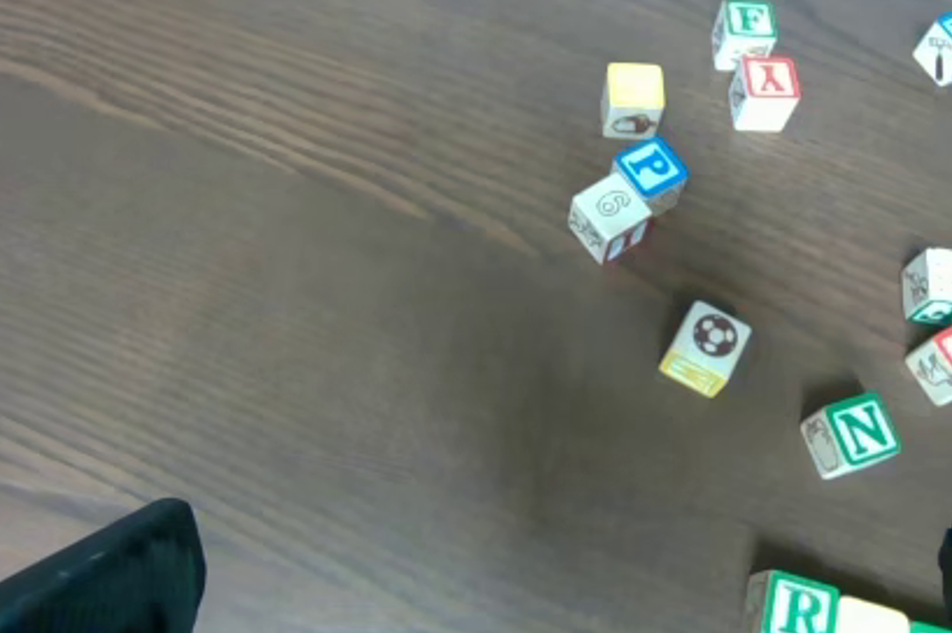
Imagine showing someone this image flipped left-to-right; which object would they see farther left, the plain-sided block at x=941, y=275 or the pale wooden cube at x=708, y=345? The plain-sided block
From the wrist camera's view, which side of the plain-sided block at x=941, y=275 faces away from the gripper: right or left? Right
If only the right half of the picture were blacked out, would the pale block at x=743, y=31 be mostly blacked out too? Yes
